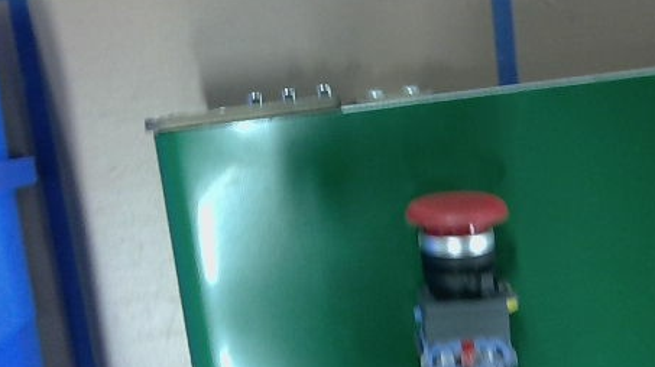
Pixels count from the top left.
**Question:** What is the camera-relative position of the red button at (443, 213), in cm, with the axes x right, y up, z backward?
**Answer:** 3.9, -1.3, -26.8

